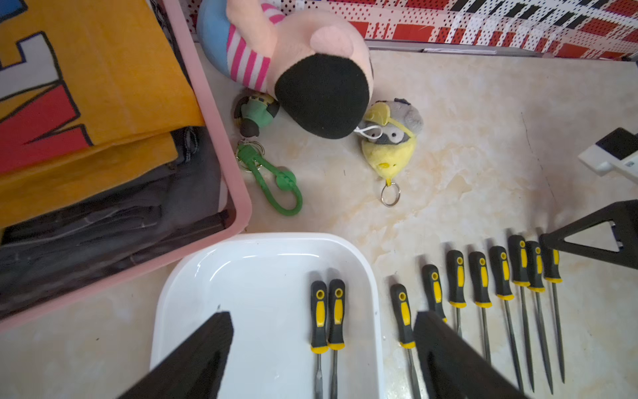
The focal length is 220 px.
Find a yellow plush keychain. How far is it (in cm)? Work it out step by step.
Pixel: (390, 126)
Opposite edges: (361, 141), (410, 157)
Size in pixels = √((410 - 361)² + (157 - 141)²) = 52 px
True size ≈ 5.7 cm
Distance from the camera = focal length · true size / size in pixels = 220 · 5.7 / 52 = 24.1 cm
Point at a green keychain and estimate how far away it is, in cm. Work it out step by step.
Pixel: (249, 155)
Opposite edges: (246, 141), (298, 212)
Size in pixels = √((298 - 246)² + (212 - 141)²) = 88 px
True size ≈ 9.2 cm
Distance from the camera = focal length · true size / size in pixels = 220 · 9.2 / 88 = 23.0 cm
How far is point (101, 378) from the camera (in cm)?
18.9
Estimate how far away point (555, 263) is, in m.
0.305
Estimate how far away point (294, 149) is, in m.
0.266
